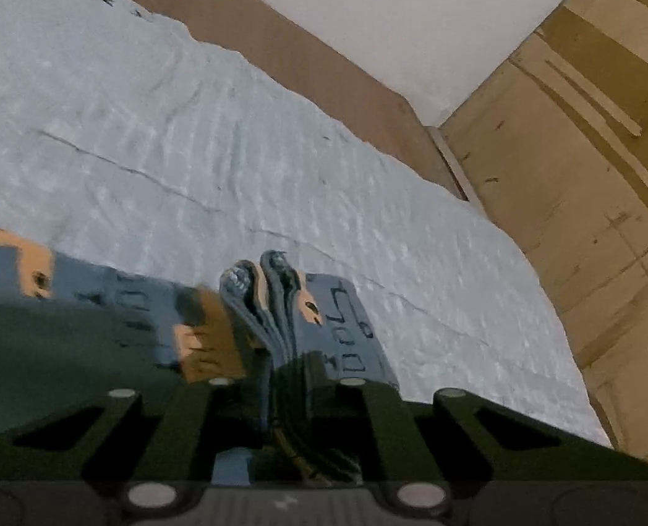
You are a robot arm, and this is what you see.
### Guess how far point (396, 7) is from the lens. (in centimetres)
120.4 centimeters

### Which is the more distant of point (0, 323) and point (503, 136)?
point (503, 136)

### What distance is point (645, 5) from the camera at? (in centimetres)
89.0 centimeters

### How far from the camera would you say point (383, 254) is? (in centimetres)
44.7 centimeters

### Need depth of point (305, 24) from the camera. (in centimetres)
122.0 centimeters

